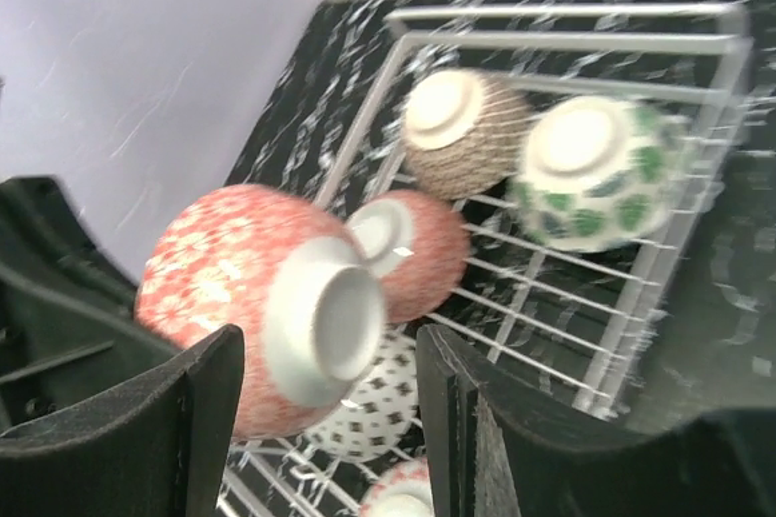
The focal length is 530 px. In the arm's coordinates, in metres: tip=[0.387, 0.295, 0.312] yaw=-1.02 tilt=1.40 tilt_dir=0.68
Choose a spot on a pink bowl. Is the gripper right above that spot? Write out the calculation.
Pink bowl: at (413, 239)
Spot straight below the gripper: (594, 455)
Error right in the picture ~ -0.076 m
Error up in the picture ~ 0.155 m
Picture right, in the arm's axes = (cos(yaw), sin(yaw)) = (cos(-1.02), sin(-1.02)) = (0.523, -0.852)
Picture up, in the arm's axes = (-sin(yaw), cos(yaw)) = (0.852, 0.523)
Move = error right * picture right + error up * picture up = -0.076 * (0.523, -0.852) + 0.155 * (0.852, 0.523) = (0.092, 0.146) m
New position = tip + move = (0.387, 0.295) + (0.092, 0.146) = (0.479, 0.441) m
Length of the move = sqrt(0.092**2 + 0.146**2) = 0.173 m
Lined up (within 0.02 m)? 0.173 >= 0.02, so no
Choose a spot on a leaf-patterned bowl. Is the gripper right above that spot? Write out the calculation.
Leaf-patterned bowl: at (600, 177)
Spot straight below the gripper: (594, 455)
Error right in the picture ~ 0.060 m
Error up in the picture ~ 0.152 m
Picture right, in the arm's axes = (cos(yaw), sin(yaw)) = (cos(-1.02), sin(-1.02)) = (0.523, -0.852)
Picture up, in the arm's axes = (-sin(yaw), cos(yaw)) = (0.852, 0.523)
Move = error right * picture right + error up * picture up = 0.060 * (0.523, -0.852) + 0.152 * (0.852, 0.523) = (0.161, 0.028) m
New position = tip + move = (0.387, 0.295) + (0.161, 0.028) = (0.548, 0.323) m
Length of the move = sqrt(0.161**2 + 0.028**2) = 0.163 m
Lined up (within 0.02 m)? 0.163 >= 0.02, so no
